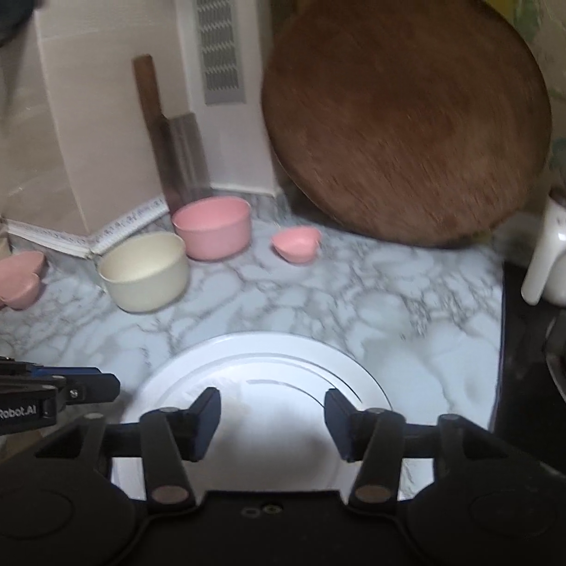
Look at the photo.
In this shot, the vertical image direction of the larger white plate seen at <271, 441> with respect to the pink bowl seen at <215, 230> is down.
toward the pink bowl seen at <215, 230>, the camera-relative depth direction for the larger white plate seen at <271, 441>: farther
